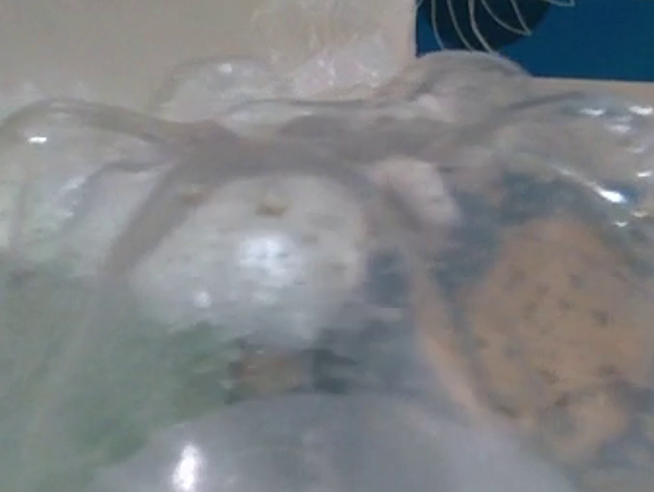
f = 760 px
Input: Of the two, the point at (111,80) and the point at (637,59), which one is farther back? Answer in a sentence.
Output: The point at (637,59) is further away.
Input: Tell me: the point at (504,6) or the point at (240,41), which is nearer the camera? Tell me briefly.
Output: Closer: the point at (240,41)
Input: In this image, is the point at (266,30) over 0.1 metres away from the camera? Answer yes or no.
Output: Yes
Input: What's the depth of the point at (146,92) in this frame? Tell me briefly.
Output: Maybe 0.140 metres.
